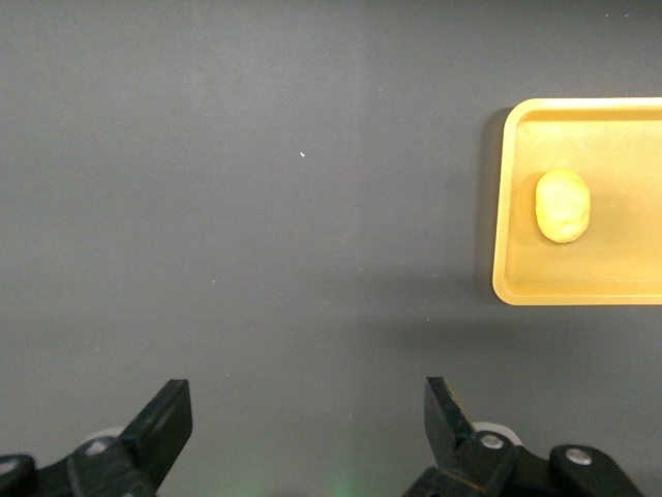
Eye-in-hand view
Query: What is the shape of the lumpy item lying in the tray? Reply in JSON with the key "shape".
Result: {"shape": "oval"}
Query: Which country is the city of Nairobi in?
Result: Nairobi is in Kenya.
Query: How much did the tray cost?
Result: I can't tell the tray's price from the photo.
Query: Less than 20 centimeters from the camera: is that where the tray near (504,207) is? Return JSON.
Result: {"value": false}
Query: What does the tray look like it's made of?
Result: Probably plastic
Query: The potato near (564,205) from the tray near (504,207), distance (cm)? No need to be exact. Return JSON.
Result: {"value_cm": 7}
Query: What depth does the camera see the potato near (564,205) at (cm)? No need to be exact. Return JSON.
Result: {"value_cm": 48}
